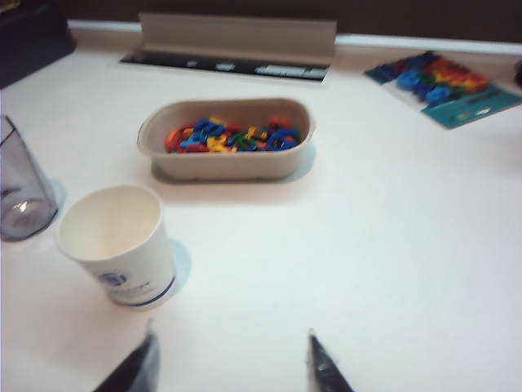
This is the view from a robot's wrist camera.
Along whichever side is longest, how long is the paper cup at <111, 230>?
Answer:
9.2 centimetres.
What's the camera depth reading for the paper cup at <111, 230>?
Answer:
30.4 centimetres.
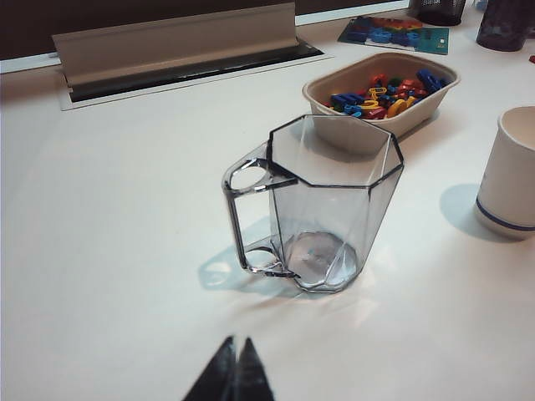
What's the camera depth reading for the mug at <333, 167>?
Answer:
26.5 centimetres.
